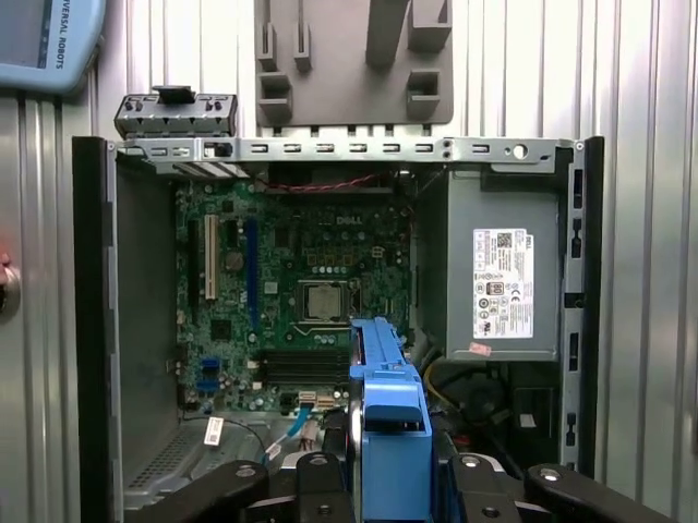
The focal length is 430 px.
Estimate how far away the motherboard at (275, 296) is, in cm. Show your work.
True size ≈ 24.2 cm
Endpoints: (177, 295), (410, 299)
Size in the image = √((410 − 177)² + (299 − 295)²) = 233 px
Depth = focal length × true size / size in the image = 430 × 24.2 / 233 = 44.7 cm
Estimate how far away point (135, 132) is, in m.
0.34
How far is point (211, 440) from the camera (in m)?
0.40
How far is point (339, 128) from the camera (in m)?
0.46
